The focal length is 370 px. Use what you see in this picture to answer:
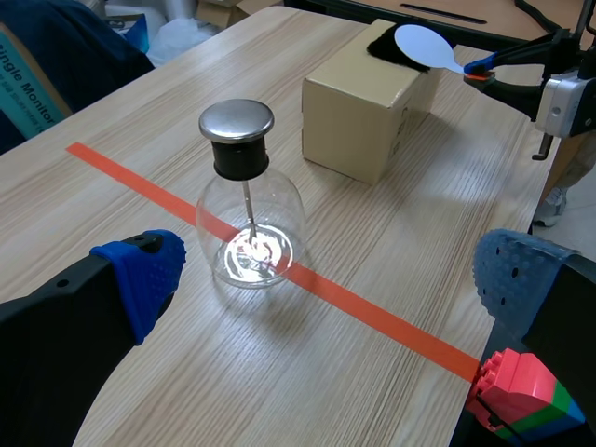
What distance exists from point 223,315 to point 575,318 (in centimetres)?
27.8

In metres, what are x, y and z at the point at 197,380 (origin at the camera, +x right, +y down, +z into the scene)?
(-0.081, 0.117, 0.285)

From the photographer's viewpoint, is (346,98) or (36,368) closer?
(36,368)

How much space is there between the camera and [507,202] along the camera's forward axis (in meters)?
0.392

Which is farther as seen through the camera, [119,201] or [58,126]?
[58,126]

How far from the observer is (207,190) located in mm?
293

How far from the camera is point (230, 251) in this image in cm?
29.5

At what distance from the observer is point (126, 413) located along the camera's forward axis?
272 mm

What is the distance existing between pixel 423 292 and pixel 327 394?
12.4cm

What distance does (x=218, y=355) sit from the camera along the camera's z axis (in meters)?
0.297

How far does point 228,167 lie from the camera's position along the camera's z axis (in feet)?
0.828

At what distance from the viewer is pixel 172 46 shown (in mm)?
2136

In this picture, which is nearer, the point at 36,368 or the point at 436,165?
the point at 36,368

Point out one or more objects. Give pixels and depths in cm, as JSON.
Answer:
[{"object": "coloured brick block", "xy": [521, 401], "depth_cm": 24.6}, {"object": "electroscope", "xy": [250, 214], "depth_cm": 28.0}]

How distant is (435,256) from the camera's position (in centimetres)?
35.1

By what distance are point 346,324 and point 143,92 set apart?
0.467m

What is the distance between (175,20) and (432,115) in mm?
2336

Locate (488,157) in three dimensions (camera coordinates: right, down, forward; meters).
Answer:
(0.226, -0.088, 0.438)
